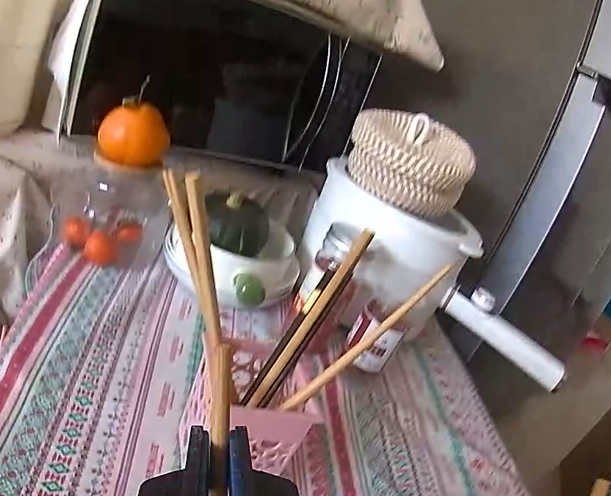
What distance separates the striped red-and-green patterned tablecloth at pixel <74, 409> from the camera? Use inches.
12.3in.
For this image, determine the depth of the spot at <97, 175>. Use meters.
0.480m.
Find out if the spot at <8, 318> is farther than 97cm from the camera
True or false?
False.
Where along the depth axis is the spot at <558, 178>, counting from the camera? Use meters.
0.644m.
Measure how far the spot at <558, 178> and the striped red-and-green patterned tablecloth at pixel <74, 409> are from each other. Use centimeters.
72.6cm.
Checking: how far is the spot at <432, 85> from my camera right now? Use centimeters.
84.4cm.
